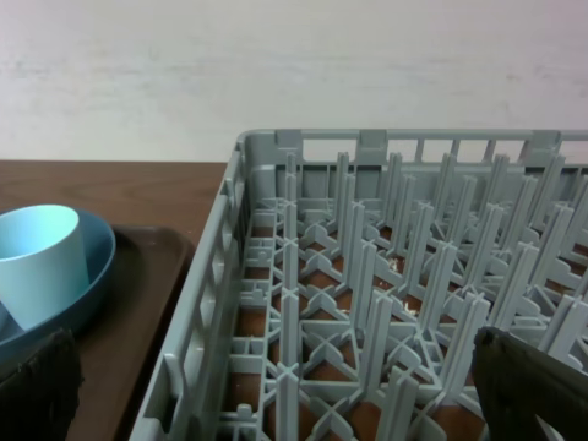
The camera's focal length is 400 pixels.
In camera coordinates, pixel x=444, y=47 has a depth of 53.2 cm.
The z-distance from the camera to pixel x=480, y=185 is 44.8 cm.
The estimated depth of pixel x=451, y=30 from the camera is 52.2 cm.
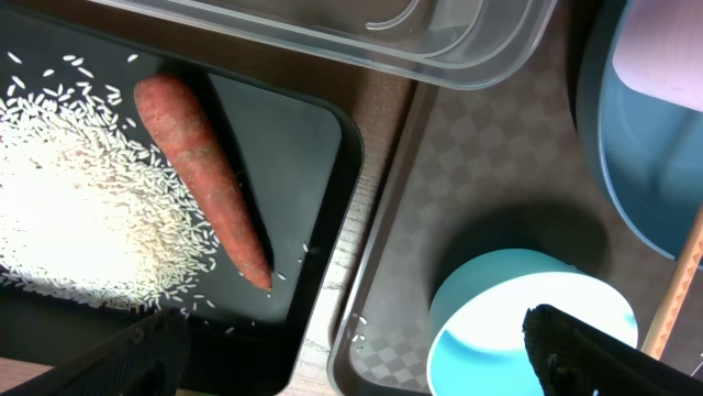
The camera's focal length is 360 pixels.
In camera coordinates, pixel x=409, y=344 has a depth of 25.5 cm.
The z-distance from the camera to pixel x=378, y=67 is 9.7 cm.
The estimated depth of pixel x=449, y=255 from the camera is 22.8 cm.
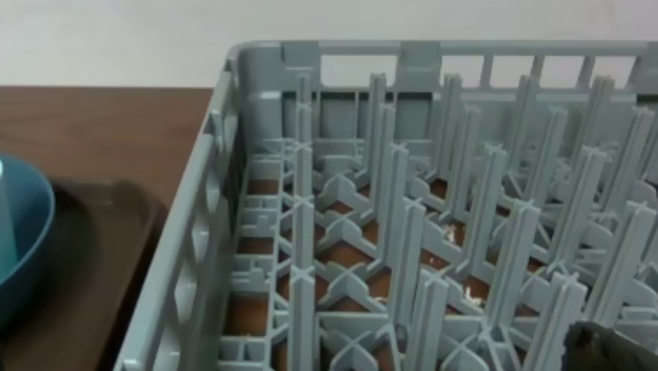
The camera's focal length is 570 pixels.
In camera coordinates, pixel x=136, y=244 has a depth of 38.3 cm.
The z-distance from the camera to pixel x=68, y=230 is 39.3 cm.
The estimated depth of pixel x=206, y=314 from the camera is 27.1 cm.
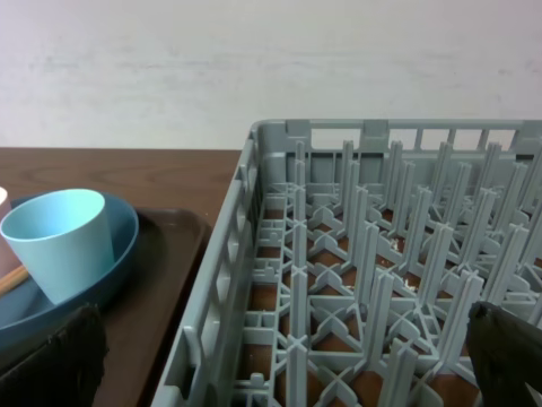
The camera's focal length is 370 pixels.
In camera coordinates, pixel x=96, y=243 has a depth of 29.5 cm.
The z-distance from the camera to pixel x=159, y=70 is 57.0 cm.
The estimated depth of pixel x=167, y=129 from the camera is 61.9 cm.
